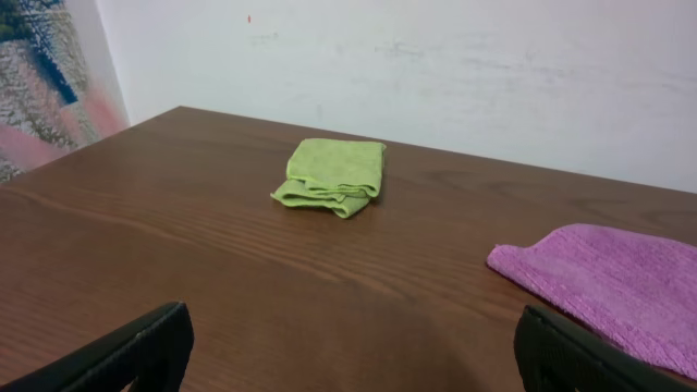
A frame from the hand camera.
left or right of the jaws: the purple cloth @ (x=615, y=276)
Right.

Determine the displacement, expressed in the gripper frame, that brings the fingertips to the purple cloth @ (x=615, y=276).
Right by 27.3 centimetres / down by 16.1 centimetres / forward by 21.8 centimetres.

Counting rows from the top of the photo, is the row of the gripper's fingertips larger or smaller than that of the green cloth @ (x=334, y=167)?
Larger.

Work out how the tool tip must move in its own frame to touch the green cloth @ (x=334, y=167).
Left by 2.2 centimetres / down by 9.3 centimetres / forward by 35.1 centimetres.

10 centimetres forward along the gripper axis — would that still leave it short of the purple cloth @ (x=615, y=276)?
Yes.

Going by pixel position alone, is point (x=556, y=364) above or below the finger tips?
Below.

